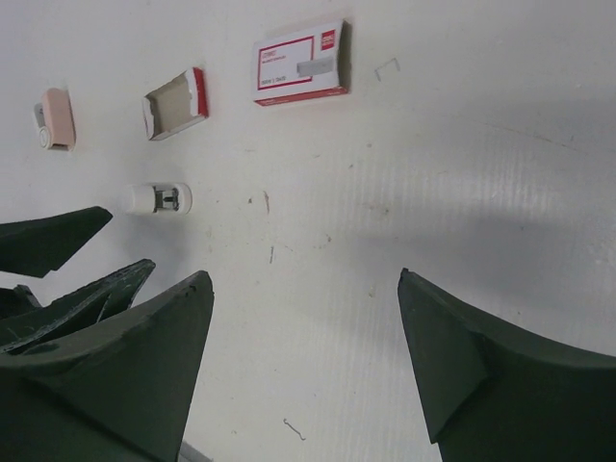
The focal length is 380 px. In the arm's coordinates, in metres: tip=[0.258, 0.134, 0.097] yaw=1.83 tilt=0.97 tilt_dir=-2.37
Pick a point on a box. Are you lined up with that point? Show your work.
Box: at (304, 64)
Where the gripper would land, going straight down: (389, 255)
Gap right in the image ≈ -0.050 m
Gap up in the image ≈ 0.113 m
Image right, in the arm's axes = (cos(yaw), sin(yaw)) = (cos(1.83), sin(1.83)) = (-0.256, 0.967)
Image up, in the arm's axes = (-sin(yaw), cos(yaw)) = (-0.967, -0.256)
Move = gap right × image right + gap up × image up = -0.050 × (-0.256, 0.967) + 0.113 × (-0.967, -0.256) = (-0.096, -0.077) m
New position = tip + move = (0.258, 0.134) + (-0.096, -0.077) = (0.162, 0.057) m
Length of the move = √((-0.096)² + (-0.077)²) = 0.123 m
Lined up (within 0.02 m)? 0.123 ≥ 0.02, so no
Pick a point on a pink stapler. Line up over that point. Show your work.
Pink stapler: at (52, 113)
Where the gripper would land, going straight down: (389, 255)
Gap right in the image ≈ -0.388 m
Gap up in the image ≈ 0.130 m
Image right, in the arm's axes = (cos(yaw), sin(yaw)) = (cos(1.83), sin(1.83)) = (-0.256, 0.967)
Image up, in the arm's axes = (-sin(yaw), cos(yaw)) = (-0.967, -0.256)
Move = gap right × image right + gap up × image up = -0.388 × (-0.256, 0.967) + 0.130 × (-0.967, -0.256) = (-0.026, -0.408) m
New position = tip + move = (0.258, 0.134) + (-0.026, -0.408) = (0.232, -0.274) m
Length of the move = √((-0.026)² + (-0.408)²) = 0.409 m
Lined up already (within 0.02 m)? 0.409 ≥ 0.02, so no
